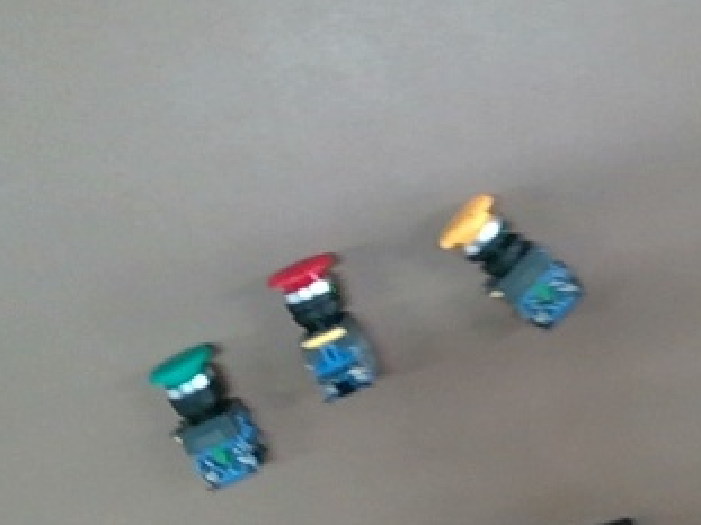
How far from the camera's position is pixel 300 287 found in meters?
0.496

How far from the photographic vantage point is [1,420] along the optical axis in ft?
1.831

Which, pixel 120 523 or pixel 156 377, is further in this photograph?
pixel 120 523

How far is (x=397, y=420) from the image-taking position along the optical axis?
0.532 m

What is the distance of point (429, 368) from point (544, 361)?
0.227 feet

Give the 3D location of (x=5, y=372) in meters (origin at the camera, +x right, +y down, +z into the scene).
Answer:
(-0.204, 0.066, 0.552)

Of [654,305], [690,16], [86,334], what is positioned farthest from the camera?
[86,334]

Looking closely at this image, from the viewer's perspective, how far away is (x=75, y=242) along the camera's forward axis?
21.00 inches

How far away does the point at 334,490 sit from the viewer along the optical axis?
0.545 m

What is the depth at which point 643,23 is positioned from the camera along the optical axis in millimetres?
476

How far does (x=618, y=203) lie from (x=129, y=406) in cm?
31.7

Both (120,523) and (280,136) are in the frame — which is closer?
(280,136)

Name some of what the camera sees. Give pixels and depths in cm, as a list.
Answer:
- button (199, 406): 52.3 cm

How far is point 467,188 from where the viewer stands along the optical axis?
0.503 m

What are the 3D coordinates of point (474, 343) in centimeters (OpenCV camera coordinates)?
(7.5, 4.9, 51.9)

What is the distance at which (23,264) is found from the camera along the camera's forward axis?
0.539 m

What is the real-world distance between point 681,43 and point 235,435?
0.341 meters

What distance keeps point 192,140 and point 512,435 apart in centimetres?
25.8
